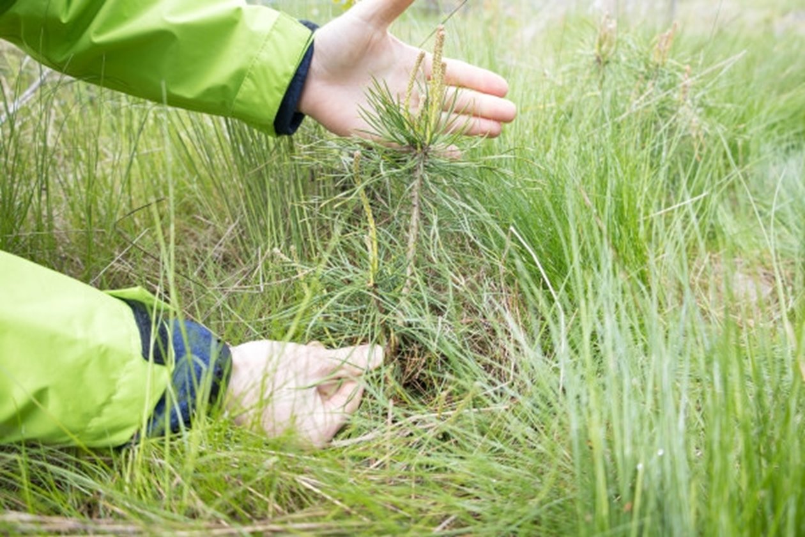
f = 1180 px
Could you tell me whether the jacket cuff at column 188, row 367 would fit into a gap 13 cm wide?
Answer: yes
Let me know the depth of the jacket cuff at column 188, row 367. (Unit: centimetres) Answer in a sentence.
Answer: The jacket cuff at column 188, row 367 lies at roughly 92.3 cm from the camera.
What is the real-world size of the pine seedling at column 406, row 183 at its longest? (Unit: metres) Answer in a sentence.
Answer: Along its longest axis, the pine seedling at column 406, row 183 measures 0.279 m.
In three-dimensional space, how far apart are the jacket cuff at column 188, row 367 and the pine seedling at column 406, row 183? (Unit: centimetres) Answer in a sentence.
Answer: The 3D distance between the jacket cuff at column 188, row 367 and the pine seedling at column 406, row 183 comes to 25.0 cm.
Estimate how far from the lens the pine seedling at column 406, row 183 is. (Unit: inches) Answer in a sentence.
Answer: The pine seedling at column 406, row 183 is at a depth of 40.3 in.
